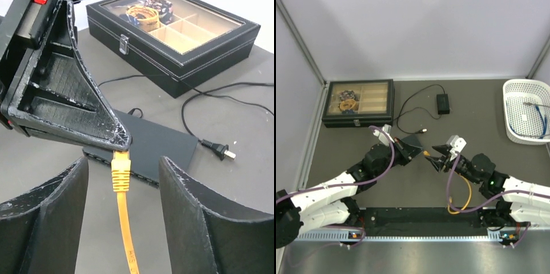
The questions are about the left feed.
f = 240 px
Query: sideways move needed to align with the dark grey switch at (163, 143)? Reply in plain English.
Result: Approximately 2.3 inches to the right.
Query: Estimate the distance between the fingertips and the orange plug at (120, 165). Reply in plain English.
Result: roughly 0.8 inches
